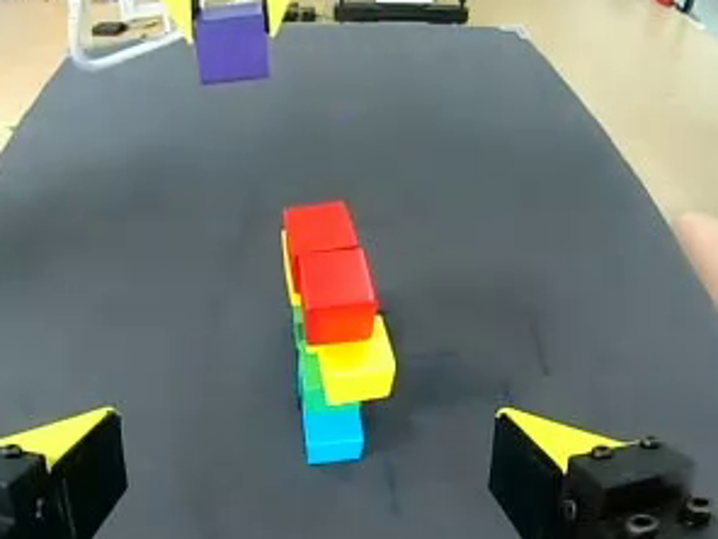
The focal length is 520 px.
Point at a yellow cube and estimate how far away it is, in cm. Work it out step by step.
Location: (355, 370)
Edge pixels: (321, 375), (391, 354)
Apparent span = √((391 − 321)² + (375 − 354)²) = 73 px
True span ≈ 3.2 cm
Distance = focal length × true span / apparent span = 520 × 3.2 / 73 = 22.8 cm
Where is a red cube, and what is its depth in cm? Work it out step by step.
Location: (340, 292)
Edge pixels: (333, 250), (344, 341)
Apparent span = √((344 − 333)² + (341 − 250)²) = 92 px
True span ≈ 4.0 cm
Distance = focal length × true span / apparent span = 520 × 4.0 / 92 = 22.6 cm
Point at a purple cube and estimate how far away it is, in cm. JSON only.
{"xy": [231, 30], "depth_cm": 20.8}
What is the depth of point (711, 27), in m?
3.071
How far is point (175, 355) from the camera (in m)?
0.324
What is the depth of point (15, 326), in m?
0.334
